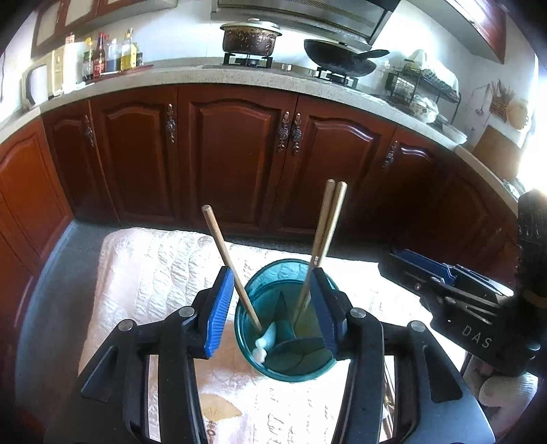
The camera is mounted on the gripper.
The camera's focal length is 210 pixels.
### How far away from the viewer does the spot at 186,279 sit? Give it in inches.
Roughly 11.7 in from the viewpoint.

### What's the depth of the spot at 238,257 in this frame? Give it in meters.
I'd estimate 0.321 m.

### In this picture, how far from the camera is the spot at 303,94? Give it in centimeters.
Close to 58.5 cm.

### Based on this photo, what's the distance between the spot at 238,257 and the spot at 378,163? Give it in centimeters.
They're about 73.1 cm apart.

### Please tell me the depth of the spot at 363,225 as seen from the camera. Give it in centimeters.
Around 102.0 cm.

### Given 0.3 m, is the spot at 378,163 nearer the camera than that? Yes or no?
No.

